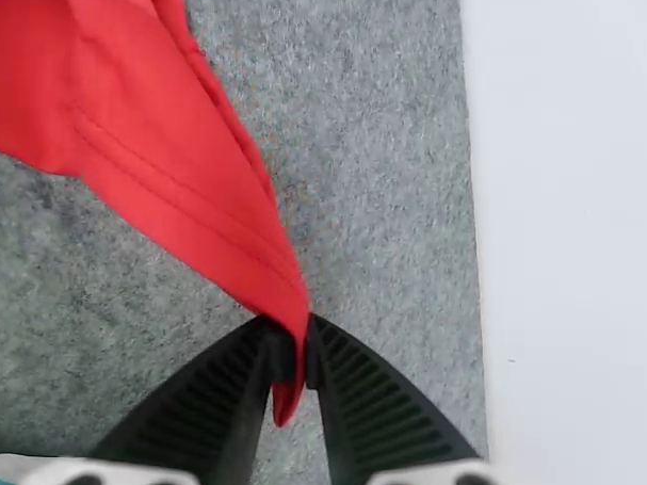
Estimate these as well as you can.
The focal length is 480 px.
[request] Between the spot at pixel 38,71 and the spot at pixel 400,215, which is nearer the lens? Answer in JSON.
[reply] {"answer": "spot at pixel 38,71"}
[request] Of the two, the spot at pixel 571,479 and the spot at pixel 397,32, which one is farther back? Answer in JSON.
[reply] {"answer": "spot at pixel 571,479"}
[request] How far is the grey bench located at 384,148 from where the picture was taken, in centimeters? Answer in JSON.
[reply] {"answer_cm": 29.4}
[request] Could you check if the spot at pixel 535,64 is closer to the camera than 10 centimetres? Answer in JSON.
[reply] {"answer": false}
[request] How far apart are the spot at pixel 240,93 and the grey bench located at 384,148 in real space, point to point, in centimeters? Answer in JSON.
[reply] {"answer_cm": 10.3}
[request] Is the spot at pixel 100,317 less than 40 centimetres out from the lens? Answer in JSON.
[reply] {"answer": true}
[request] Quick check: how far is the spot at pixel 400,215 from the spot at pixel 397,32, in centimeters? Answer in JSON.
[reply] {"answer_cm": 11.2}
